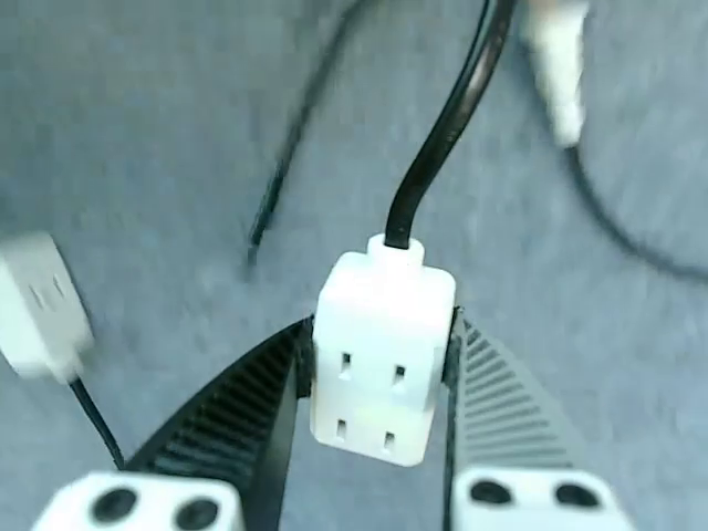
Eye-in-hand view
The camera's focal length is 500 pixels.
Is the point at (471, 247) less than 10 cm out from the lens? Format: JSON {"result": false}
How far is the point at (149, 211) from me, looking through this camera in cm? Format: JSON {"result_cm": 21.1}
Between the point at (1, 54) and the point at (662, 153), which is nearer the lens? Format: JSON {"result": "point at (662, 153)"}
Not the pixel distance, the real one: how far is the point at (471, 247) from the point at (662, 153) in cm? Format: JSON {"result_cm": 7.1}
